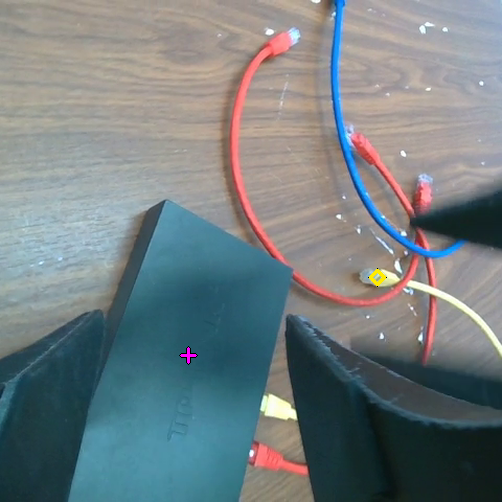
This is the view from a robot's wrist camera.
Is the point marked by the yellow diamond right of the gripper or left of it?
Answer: right
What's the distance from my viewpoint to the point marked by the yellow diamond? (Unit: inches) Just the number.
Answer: 13.2
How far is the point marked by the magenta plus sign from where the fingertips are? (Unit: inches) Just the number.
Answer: 3.0
